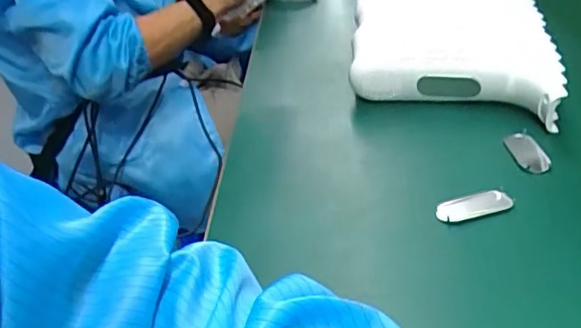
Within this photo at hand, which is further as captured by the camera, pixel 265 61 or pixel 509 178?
pixel 265 61

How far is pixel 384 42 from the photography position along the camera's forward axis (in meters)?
0.675

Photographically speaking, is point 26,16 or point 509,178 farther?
point 26,16

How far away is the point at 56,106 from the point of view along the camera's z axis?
0.886 m

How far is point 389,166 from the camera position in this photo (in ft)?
1.615

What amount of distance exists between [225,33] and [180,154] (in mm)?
219

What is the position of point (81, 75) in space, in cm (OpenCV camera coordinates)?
(-29.2, -12.3, 77.9)

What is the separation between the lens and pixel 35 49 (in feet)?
2.546

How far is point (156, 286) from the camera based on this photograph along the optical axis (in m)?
0.254

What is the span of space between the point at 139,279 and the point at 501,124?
0.381 metres

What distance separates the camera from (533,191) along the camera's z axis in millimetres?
435

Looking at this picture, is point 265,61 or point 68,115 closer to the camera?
point 265,61

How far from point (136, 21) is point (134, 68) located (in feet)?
0.213

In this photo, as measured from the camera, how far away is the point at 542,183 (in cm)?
44.0

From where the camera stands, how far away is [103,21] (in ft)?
2.420

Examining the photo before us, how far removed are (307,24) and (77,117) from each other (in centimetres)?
39.0

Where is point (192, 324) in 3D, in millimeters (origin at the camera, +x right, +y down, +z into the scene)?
(-43, 71, 247)

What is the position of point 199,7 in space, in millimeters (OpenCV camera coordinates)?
(-144, -247, 880)

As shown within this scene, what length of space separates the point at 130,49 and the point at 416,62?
0.410m

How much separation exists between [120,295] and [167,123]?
703 millimetres

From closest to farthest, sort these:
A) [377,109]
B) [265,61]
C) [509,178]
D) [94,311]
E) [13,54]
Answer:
[94,311] < [509,178] < [377,109] < [265,61] < [13,54]

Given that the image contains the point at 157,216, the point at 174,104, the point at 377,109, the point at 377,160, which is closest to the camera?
the point at 157,216

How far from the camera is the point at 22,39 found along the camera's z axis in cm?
78.1
